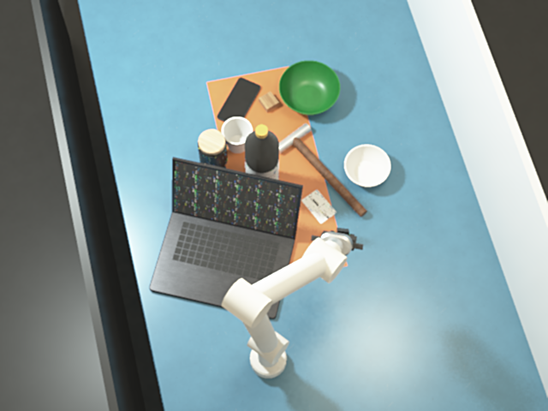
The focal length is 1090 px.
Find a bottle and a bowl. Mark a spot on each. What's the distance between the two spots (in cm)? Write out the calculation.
Bottle: pixel (262, 153), depth ≈ 271.0 cm
Bowl: pixel (309, 87), depth ≈ 306.7 cm
Difference across the image ≈ 24.1 cm
Depth difference = 306.7 − 271.0 = 35.7 cm
Distance = √(difference across the image² + depth difference²) = √(24.1² + 35.7²) = 43.1 cm
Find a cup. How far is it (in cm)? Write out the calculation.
Position in the image: (236, 134)
Edges: (229, 149), (241, 118)
Apparent size = √((241 − 229)² + (149 − 118)²) = 33 px
Real size ≈ 9.2 cm
Distance = focal length × real size / apparent size = 1090 × 9.2 / 33 = 303.9 cm
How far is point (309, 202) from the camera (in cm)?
292.9
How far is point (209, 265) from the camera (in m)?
2.843
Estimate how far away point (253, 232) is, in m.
2.882
